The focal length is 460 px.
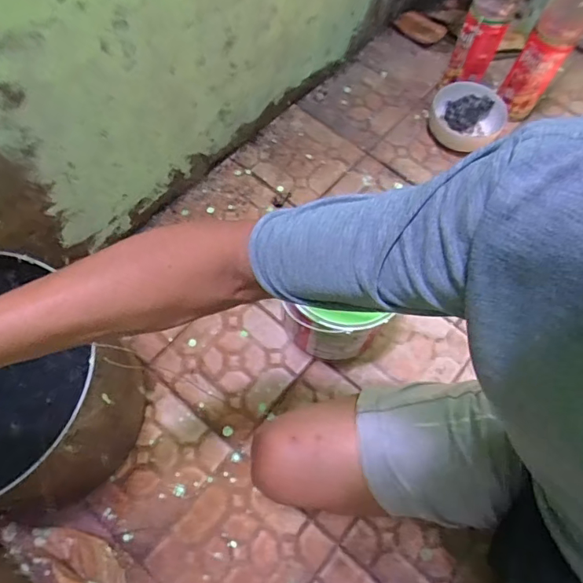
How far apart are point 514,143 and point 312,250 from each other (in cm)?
11.9

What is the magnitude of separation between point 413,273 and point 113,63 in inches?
20.96

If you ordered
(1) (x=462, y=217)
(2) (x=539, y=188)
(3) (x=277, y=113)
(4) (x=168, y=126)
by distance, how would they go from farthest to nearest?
(3) (x=277, y=113) > (4) (x=168, y=126) > (1) (x=462, y=217) > (2) (x=539, y=188)

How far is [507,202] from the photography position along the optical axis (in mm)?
200

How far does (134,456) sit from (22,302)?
1.652 ft

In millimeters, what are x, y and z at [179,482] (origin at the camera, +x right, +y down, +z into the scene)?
(-169, 288, 701)

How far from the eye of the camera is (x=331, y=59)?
1.003m

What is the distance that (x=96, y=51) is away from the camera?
564mm

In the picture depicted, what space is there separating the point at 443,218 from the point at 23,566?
0.745 meters

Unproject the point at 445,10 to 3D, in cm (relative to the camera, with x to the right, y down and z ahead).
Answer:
(38.2, -69.9, 115.2)

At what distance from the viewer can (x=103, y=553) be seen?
2.148 feet

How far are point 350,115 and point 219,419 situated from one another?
690mm

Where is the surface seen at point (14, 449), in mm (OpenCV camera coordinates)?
(-307, 176, 514)

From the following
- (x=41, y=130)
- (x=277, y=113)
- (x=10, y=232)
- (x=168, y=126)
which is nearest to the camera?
(x=41, y=130)

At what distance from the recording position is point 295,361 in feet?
2.567

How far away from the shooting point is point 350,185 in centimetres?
92.9

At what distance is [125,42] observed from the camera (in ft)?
1.926

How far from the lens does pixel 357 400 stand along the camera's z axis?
1.741 feet

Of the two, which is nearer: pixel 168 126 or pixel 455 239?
pixel 455 239

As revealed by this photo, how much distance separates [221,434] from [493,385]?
0.535 meters

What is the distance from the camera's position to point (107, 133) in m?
0.656

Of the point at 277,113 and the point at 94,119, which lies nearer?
the point at 94,119

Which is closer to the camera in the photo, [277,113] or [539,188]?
[539,188]
